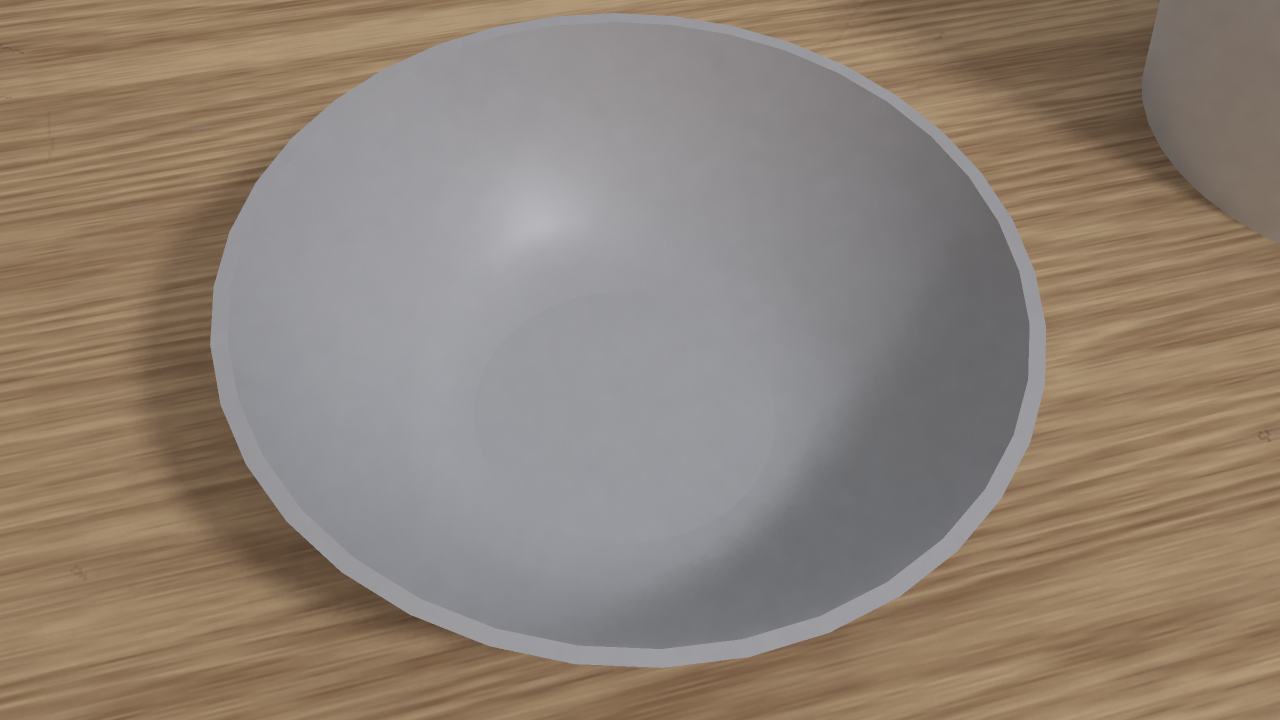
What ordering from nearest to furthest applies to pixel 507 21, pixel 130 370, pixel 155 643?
pixel 155 643, pixel 130 370, pixel 507 21

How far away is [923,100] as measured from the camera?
34.1 centimetres

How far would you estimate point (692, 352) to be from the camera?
28.3cm

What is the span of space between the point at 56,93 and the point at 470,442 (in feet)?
0.51

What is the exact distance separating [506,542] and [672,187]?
93mm

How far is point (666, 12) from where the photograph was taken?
0.36 meters

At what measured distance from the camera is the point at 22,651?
0.787ft

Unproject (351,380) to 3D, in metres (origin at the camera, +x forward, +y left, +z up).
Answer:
(0.258, 0.058, -0.004)

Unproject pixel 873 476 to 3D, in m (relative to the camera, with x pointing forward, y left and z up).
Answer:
(0.253, -0.046, -0.023)

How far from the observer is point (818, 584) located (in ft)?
0.75

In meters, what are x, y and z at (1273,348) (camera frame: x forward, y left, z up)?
(0.296, -0.145, 0.003)

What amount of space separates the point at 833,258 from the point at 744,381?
34 millimetres

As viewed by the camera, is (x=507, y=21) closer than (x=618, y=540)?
No

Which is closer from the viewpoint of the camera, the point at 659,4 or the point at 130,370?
the point at 130,370

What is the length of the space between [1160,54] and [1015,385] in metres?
0.14

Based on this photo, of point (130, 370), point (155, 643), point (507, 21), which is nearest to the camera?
point (155, 643)

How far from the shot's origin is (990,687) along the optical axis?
9.60 inches

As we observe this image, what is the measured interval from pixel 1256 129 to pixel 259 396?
22.8cm

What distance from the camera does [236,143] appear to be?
320 millimetres

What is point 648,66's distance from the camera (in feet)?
0.94

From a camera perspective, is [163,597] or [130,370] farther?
[130,370]

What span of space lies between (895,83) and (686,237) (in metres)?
0.09

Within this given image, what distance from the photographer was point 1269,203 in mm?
308
